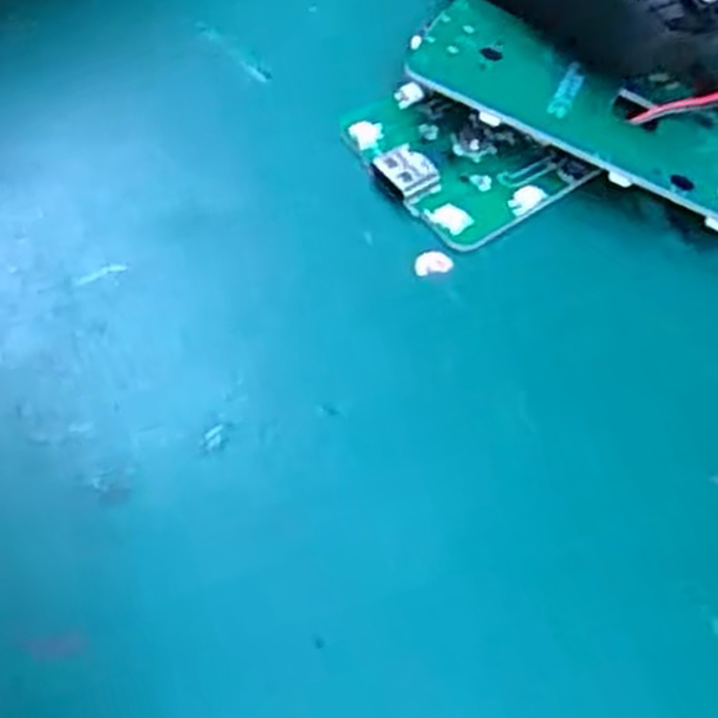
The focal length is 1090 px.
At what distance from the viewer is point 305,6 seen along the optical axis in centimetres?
20.3

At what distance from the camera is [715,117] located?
7.70 inches

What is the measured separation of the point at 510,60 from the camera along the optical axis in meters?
0.189

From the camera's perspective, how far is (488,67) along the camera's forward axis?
0.610 feet

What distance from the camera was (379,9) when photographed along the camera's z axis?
0.207 metres

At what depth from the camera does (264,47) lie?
194 mm
